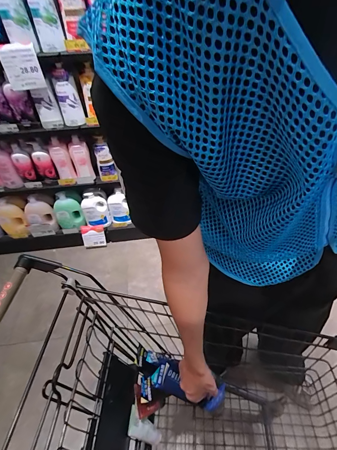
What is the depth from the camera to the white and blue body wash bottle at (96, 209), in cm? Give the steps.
Edge pixels: (96, 191), (96, 225)
Actual span across the line of sight ≈ 21.6 cm
Span in pixels = 225 − 191 = 34 px
Focal length ≈ 250 px
Distance = focal length × actual span / span in pixels = 250 × 21.6 / 34 = 158.8 cm
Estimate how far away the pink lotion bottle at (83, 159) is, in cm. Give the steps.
Edge pixels: (73, 134), (88, 182)
Actual span across the line of sight ≈ 27.0 cm
Span in pixels = √((88 − 73)² + (182 − 134)²) = 50 px
Distance = focal length × actual span / span in pixels = 250 × 27.0 / 50 = 135.0 cm
